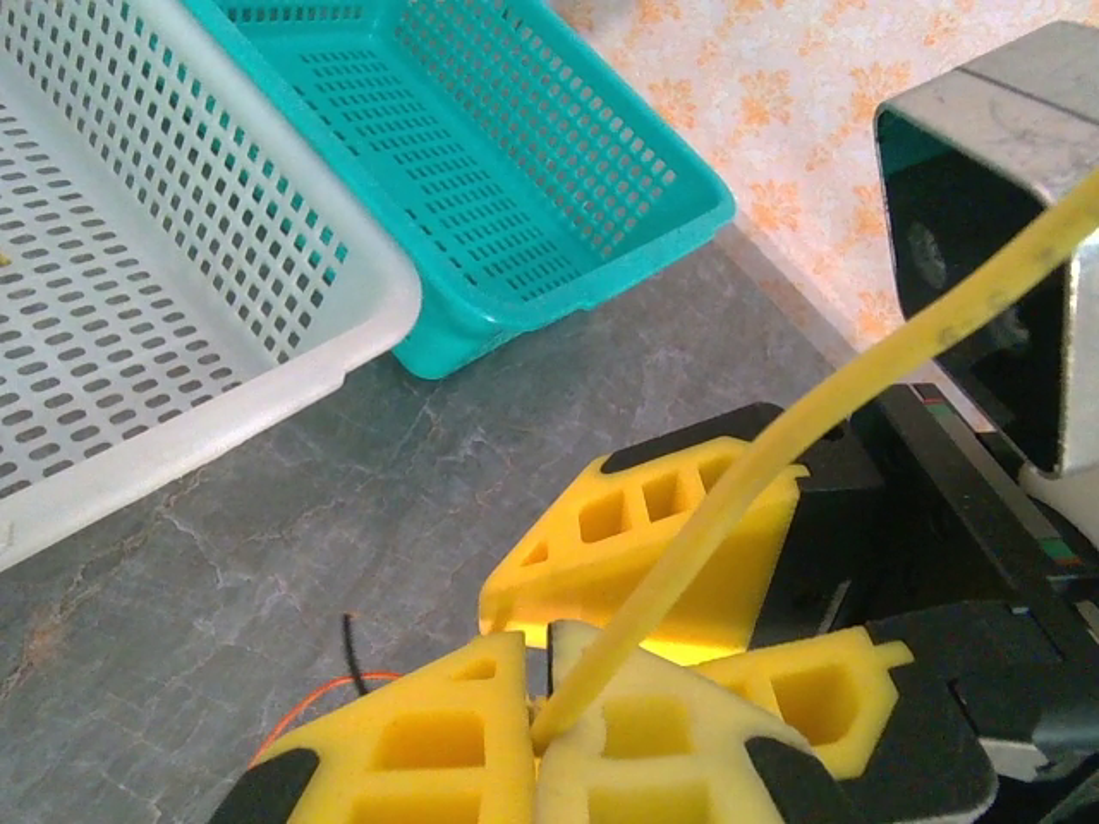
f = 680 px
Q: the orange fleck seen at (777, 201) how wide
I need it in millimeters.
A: approximately 45 mm
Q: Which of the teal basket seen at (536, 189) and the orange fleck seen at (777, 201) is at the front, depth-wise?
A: the teal basket
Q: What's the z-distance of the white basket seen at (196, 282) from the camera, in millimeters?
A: approximately 338 mm
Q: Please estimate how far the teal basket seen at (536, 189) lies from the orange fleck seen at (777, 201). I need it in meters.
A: approximately 0.257 m
